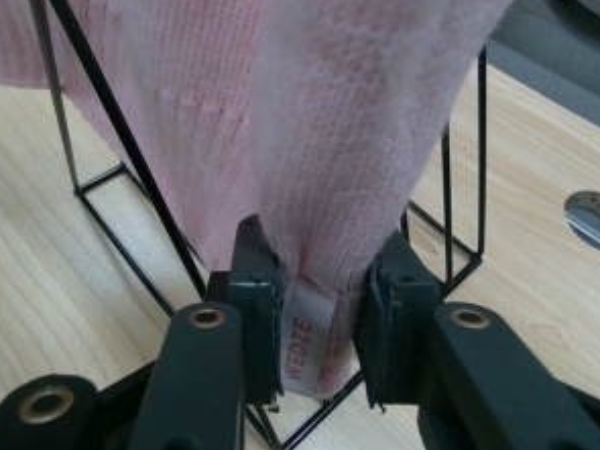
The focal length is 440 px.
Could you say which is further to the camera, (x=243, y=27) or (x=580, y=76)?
(x=580, y=76)

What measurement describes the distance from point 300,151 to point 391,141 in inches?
0.57

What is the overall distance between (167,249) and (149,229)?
1.8cm

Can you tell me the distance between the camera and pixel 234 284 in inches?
3.04

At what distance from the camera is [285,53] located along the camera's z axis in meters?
0.065

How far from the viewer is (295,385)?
99mm

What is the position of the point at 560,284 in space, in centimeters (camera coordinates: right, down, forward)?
(15.2, 3.4, 26.6)

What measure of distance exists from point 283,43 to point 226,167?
6.7 cm

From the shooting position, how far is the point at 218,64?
0.103 m

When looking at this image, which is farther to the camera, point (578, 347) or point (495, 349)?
point (578, 347)

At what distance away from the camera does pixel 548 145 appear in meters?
0.330

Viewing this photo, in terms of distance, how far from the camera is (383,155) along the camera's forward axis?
71 millimetres

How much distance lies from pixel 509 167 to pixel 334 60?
288 millimetres

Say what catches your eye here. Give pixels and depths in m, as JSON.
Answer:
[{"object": "white label", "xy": [300, 355], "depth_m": 0.095}]

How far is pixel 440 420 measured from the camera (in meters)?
0.070

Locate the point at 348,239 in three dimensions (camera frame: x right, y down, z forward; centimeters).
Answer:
(0.9, 0.3, 8.1)

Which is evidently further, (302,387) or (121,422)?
(302,387)

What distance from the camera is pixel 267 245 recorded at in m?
0.090
